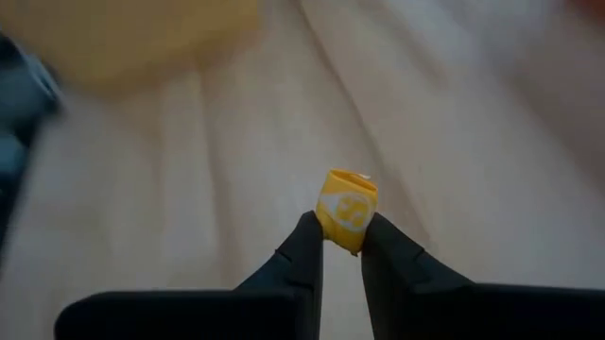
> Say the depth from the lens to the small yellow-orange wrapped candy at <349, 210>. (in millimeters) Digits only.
97
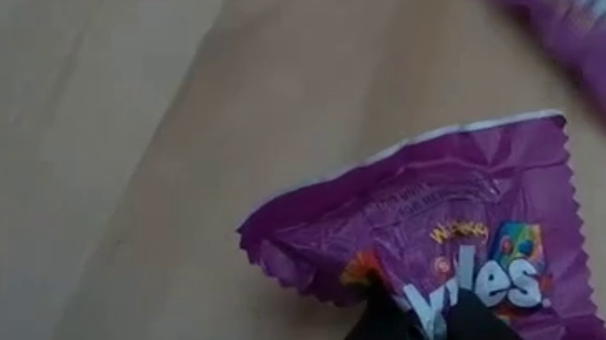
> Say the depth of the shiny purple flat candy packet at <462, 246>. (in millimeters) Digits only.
107
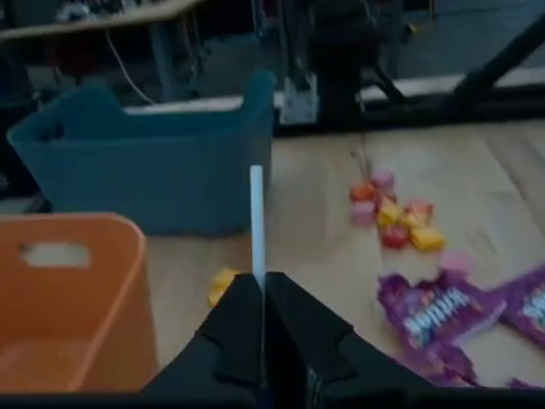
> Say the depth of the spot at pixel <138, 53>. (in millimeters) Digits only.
2736
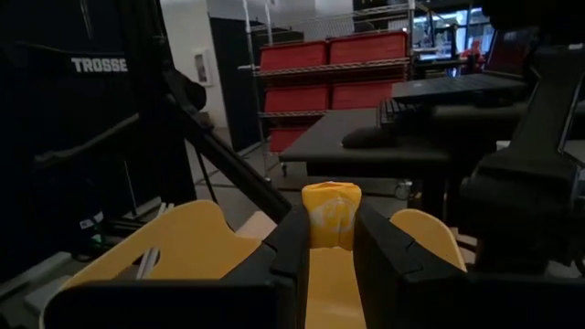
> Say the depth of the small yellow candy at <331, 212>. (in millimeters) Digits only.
97
